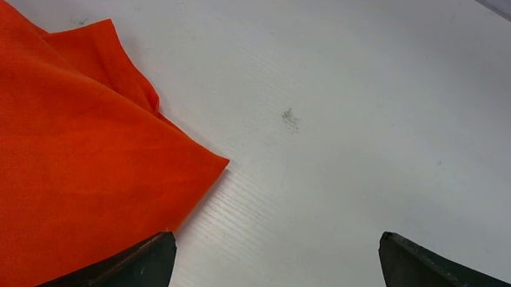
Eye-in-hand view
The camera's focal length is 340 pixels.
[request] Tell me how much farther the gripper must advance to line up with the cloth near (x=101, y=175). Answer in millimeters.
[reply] 73
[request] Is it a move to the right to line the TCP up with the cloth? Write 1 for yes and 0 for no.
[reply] 0
